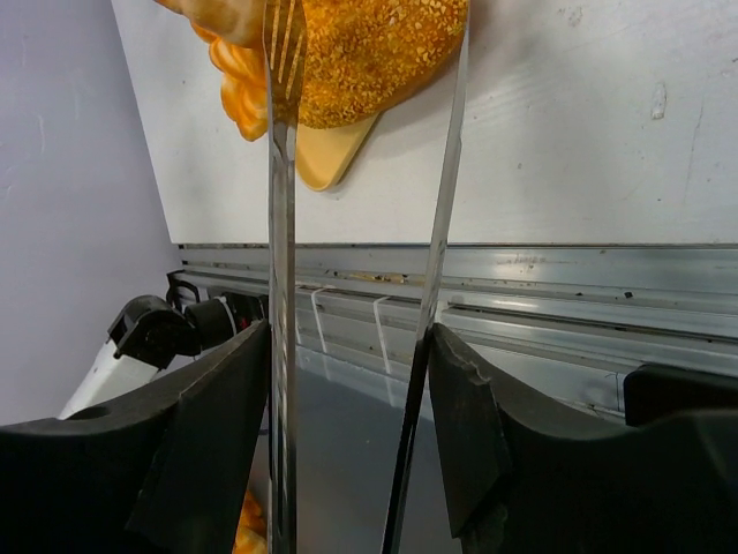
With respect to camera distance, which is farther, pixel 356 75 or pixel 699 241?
pixel 356 75

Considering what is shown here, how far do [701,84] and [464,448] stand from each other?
0.166 metres

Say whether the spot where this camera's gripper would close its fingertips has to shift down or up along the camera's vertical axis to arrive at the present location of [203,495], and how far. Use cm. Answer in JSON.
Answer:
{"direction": "down", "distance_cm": 2.6}

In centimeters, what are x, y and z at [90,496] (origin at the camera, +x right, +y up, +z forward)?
(-3.5, -2.7, 5.6)

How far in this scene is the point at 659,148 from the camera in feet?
0.597

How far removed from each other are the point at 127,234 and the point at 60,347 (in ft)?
0.717

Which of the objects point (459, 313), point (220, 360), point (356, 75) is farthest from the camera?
point (459, 313)

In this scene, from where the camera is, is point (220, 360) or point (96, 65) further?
point (96, 65)

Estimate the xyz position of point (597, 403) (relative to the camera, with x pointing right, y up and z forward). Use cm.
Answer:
(12.1, -6.3, 23.7)

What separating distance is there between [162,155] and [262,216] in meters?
0.348

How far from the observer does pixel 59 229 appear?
737 millimetres

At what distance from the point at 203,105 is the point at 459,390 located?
54.5 centimetres

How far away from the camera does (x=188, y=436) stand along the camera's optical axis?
0.082 metres

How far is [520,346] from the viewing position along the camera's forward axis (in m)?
0.269

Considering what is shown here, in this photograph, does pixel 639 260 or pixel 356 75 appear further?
pixel 356 75

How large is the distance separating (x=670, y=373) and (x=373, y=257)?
0.220 meters

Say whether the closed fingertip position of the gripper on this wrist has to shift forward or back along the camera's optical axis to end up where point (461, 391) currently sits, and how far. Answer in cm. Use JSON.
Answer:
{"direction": "back", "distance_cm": 5.0}

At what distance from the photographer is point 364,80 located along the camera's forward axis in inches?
9.17

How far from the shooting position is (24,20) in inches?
27.36

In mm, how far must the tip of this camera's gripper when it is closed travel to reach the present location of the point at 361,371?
272

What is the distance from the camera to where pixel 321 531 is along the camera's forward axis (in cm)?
60.0

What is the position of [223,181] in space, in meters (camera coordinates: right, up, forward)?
(-0.180, 0.125, 0.554)

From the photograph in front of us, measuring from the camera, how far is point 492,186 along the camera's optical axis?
0.820 ft

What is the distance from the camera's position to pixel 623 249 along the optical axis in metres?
0.210

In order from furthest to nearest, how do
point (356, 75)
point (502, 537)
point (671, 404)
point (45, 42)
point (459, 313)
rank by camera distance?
point (45, 42) > point (459, 313) > point (356, 75) > point (671, 404) > point (502, 537)

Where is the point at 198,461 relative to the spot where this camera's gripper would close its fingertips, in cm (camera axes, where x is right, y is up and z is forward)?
(-2.7, -1.8, -6.3)

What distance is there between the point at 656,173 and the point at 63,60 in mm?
879
